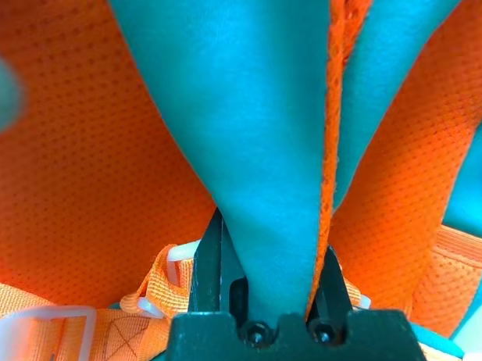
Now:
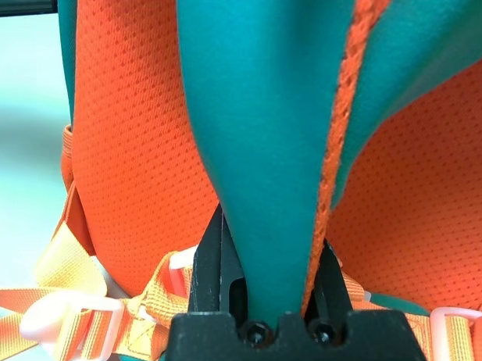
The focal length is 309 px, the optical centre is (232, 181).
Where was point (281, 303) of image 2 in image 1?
moved
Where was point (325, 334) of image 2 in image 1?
on the gripper
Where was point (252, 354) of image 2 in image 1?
on the gripper
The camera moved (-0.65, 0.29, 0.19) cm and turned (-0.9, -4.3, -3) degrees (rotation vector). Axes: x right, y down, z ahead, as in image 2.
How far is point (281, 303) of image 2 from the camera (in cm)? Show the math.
Match in image 1: it moved, so can't triangulate
Estimated depth ~ 7.8 cm
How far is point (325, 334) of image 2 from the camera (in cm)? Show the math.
Match in image 1: it moves with the camera, so can't triangulate
Estimated depth ~ 6.7 cm
